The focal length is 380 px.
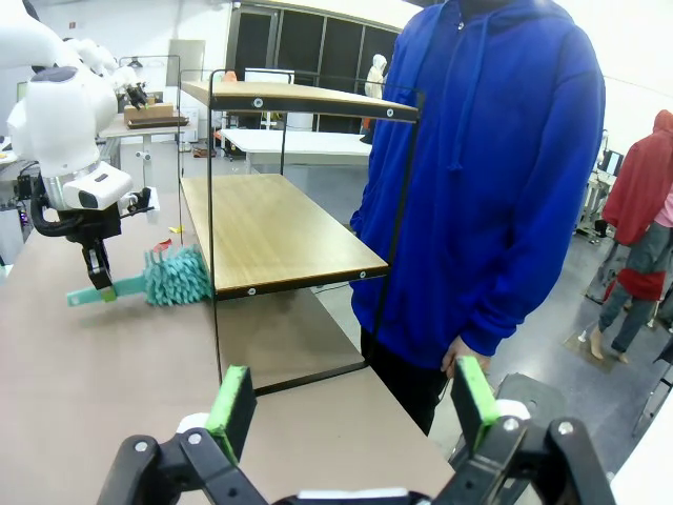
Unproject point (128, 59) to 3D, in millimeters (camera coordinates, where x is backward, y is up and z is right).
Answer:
(-4652, 3162, -3249)

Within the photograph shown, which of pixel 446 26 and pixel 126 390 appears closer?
pixel 126 390

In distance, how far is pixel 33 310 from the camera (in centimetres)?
49.0

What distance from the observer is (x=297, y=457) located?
37.3cm

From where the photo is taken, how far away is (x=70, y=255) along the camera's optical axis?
662mm

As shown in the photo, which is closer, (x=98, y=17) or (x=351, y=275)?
(x=351, y=275)

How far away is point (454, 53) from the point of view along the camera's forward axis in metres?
0.467

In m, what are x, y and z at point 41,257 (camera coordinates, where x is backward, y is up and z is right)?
(-0.637, 0.011, -0.637)

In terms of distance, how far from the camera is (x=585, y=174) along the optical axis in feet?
1.333

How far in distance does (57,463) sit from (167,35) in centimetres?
646.6

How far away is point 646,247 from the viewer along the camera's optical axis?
5.201 feet

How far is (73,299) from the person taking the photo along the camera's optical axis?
50.0 centimetres

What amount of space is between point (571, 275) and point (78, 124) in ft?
11.409

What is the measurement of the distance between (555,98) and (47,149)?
0.633 meters

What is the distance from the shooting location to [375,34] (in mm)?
5895

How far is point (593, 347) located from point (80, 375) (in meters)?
2.424

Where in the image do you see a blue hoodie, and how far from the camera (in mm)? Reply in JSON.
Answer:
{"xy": [484, 179], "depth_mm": 475}
